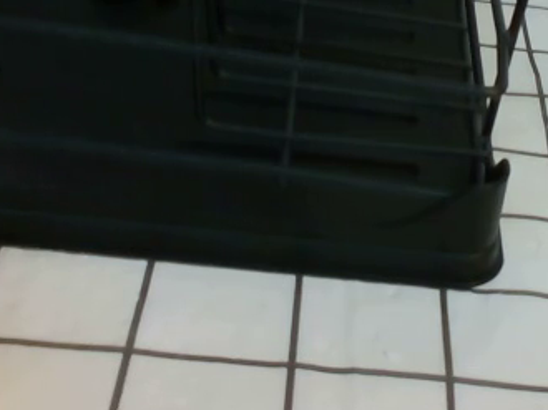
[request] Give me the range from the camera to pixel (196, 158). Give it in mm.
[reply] About 343 mm
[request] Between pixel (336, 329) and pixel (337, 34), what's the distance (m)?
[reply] About 0.16 m
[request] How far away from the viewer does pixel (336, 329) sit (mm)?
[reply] About 342 mm
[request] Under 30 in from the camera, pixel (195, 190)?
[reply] Yes
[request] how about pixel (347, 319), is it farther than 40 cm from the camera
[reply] No
